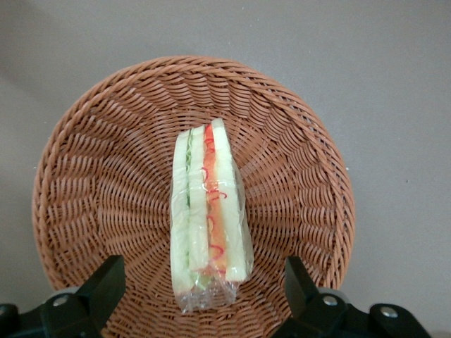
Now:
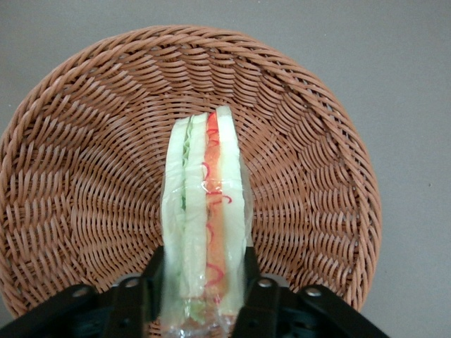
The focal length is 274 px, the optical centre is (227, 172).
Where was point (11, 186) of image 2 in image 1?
[51, 190]
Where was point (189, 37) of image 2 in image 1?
[190, 66]
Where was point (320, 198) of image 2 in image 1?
[306, 195]
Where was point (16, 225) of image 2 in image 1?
[56, 222]
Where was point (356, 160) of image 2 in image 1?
[332, 163]
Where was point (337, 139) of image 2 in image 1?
[314, 147]
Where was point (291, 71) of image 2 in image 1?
[275, 90]
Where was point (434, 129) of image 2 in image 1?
[409, 132]
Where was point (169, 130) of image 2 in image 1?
[175, 141]
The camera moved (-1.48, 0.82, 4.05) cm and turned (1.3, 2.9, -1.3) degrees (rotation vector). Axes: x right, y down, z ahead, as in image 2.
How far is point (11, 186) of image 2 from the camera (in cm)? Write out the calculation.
Same point in image 1: (51, 190)
Lens distortion: small
Without the rotation = (51, 190) rotated by (-1.3, -2.9, 1.3) degrees = (30, 193)
Parallax in x = 30 - 11 = 19 px
Pixels from centre = 30 - 227 = -197 px
Depth = (focal length × move right - pixels from centre × move ahead) / parallax = (274 × (-1.48) - (-197) × 4.05) / 19 = (-405.52 - (-797.85)) / 19 = 392.33 / 19 = 20.6 cm
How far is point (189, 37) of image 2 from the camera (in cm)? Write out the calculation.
Same point in image 1: (190, 66)
Lens distortion: small
Without the rotation = (190, 66) rotated by (-1.3, -2.9, 1.3) degrees = (179, 71)
Parallax in y = 71 - 37 = 34 px
Pixels from centre = 71 - 172 = -101 px
Depth = (focal length × move down - pixels from centre × move ahead) / parallax = (274 × 0.82 - (-101) × 4.05) / 34 = (224.68 - (-409.05)) / 34 = 633.73 / 34 = 18.6 cm
